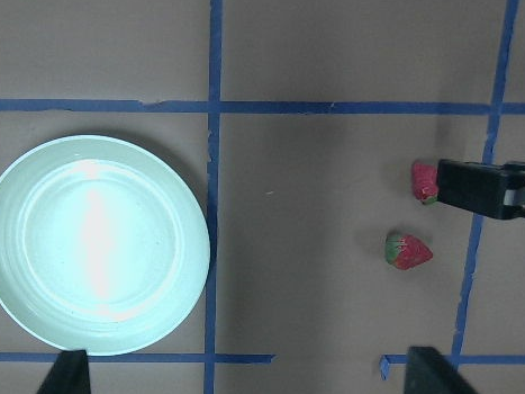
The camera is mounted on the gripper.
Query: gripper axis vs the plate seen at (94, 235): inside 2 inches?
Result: no
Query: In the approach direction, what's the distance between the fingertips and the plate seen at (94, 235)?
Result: approx. 12.0 inches
